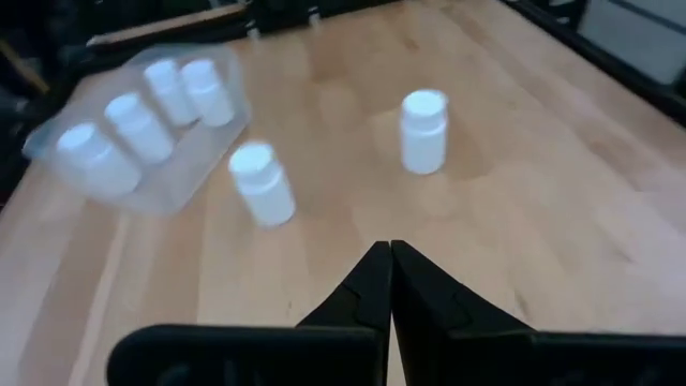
Tell me the distance from the camera to the spot at (412, 225). I need it in cm. Answer in a sentence.
Answer:
From where the picture was taken, the spot at (412, 225) is about 30.0 centimeters away.
Which is closer to where the photo was taken from, the spot at (354, 262) or the spot at (15, 237)? Answer in a sentence.
Answer:
Of the two, the spot at (354, 262) and the spot at (15, 237), the one nearest the camera is the spot at (354, 262).
What is the depth value of the spot at (619, 307) (cm)? Answer in a sentence.
Answer:
The camera is separated from the spot at (619, 307) by 23.3 centimeters.
